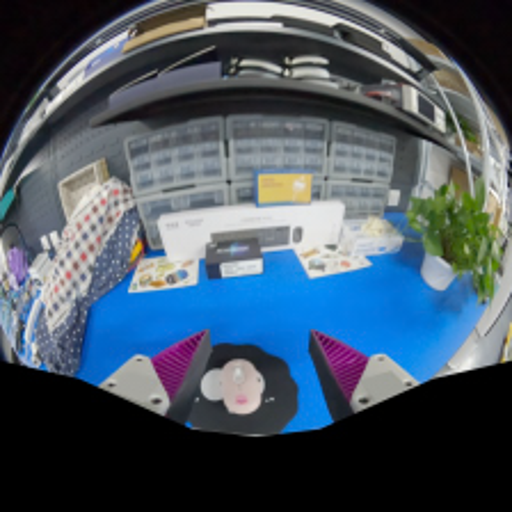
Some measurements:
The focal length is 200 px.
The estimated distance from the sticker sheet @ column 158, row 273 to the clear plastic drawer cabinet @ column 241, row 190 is 33.6 cm.
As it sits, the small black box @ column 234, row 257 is 5.5 cm tall.
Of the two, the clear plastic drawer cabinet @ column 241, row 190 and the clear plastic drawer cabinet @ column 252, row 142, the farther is the clear plastic drawer cabinet @ column 241, row 190.
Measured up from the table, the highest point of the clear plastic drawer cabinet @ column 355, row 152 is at 36.8 cm.
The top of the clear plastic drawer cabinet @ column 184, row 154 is 37.5 cm above the table.
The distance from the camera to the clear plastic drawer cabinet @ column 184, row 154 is 46.1 cm.
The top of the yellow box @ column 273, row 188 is 22.7 cm above the table.
